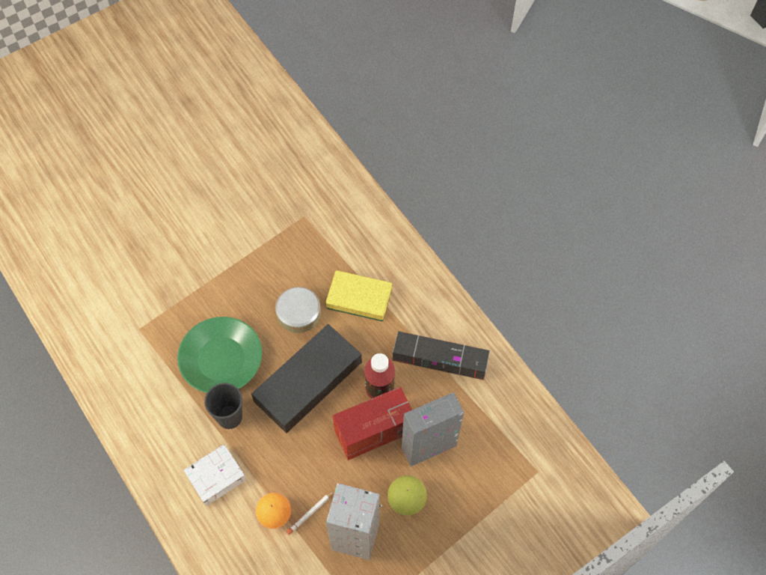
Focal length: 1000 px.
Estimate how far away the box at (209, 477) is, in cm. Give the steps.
Physical size: about 8.1 cm
Edges: (195, 487), (235, 461)
Apparent size = sqrt((235 - 195)^2 + (487 - 461)^2) = 48 px
Depth = focal length * physical size / apparent size = 1000 * 8.1 / 48 = 168.8 cm
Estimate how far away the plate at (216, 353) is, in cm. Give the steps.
Physical size: about 15.6 cm
Edges: (177, 359), (261, 348)
Apparent size = sqrt((261 - 177)^2 + (359 - 348)^2) = 85 px
Depth = focal length * physical size / apparent size = 1000 * 15.6 / 85 = 183.5 cm
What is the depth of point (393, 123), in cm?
287.1
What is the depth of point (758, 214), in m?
2.736
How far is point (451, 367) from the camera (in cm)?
184.1
